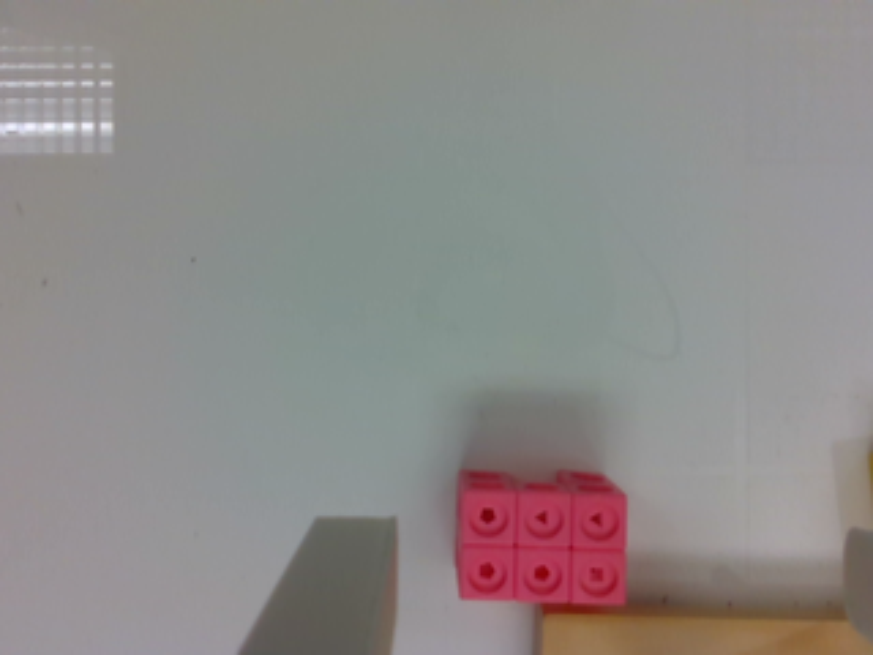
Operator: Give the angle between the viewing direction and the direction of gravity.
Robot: 1°
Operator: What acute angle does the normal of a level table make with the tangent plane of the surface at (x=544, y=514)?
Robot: 89°
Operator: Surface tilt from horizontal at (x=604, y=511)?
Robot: 10°
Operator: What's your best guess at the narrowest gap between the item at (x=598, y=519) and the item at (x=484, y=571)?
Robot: 0.8 inches
